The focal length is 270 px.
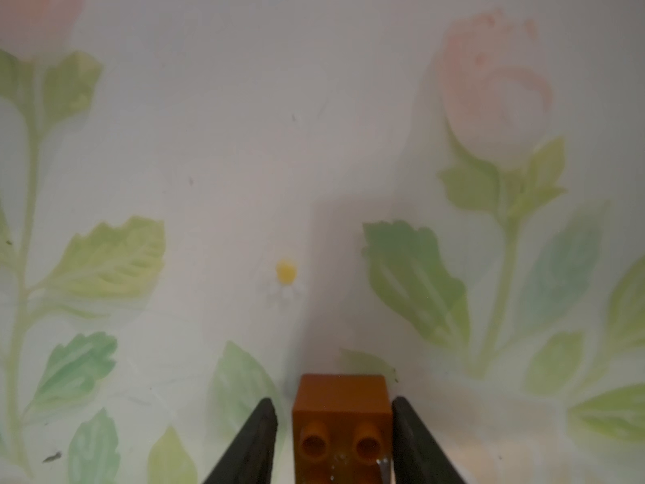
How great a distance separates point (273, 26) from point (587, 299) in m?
0.140

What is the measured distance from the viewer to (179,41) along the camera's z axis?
97mm

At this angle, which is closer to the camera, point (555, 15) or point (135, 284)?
point (555, 15)

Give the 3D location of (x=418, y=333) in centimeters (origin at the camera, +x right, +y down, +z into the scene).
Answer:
(3.5, 3.2, 9.7)

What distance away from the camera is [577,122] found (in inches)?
3.43

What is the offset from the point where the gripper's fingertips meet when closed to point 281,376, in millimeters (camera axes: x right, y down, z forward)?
(-20, -5, 11)

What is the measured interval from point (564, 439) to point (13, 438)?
22.8cm

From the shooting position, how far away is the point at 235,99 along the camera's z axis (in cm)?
9.7

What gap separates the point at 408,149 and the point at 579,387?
103mm

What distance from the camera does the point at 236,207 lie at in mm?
100

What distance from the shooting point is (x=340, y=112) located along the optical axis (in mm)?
94

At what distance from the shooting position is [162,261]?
0.344ft

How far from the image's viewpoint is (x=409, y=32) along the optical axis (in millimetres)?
89

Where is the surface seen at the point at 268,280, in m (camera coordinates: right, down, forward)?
(-0.020, 0.014, 0.101)

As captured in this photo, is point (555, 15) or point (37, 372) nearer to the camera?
point (555, 15)

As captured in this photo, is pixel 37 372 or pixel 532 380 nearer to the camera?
pixel 532 380

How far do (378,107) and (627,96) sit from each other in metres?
0.079

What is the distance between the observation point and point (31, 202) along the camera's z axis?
0.357ft

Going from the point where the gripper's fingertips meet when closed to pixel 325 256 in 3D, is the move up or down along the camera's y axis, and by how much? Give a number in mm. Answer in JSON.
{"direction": "up", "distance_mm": 49}

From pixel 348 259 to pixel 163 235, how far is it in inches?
2.74

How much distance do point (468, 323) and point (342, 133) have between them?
0.078 meters

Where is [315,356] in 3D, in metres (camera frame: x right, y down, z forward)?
(-0.003, 0.041, 0.102)

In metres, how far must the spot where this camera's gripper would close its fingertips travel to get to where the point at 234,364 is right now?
0.041

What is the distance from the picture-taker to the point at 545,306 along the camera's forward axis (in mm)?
94

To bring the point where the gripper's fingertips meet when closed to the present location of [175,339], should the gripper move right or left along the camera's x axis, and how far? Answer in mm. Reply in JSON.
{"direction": "left", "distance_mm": 62}
